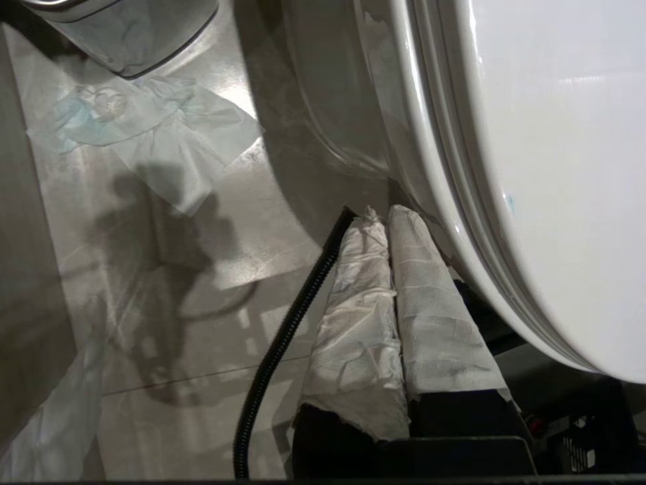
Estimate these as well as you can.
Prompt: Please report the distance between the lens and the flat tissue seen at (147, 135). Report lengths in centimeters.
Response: 58.4

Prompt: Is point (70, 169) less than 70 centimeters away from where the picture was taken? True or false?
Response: True

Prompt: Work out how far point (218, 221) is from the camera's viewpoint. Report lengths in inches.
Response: 24.9

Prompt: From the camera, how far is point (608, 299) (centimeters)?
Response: 24.3

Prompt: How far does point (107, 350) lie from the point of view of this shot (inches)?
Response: 24.6

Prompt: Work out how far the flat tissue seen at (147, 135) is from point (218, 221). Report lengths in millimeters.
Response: 146

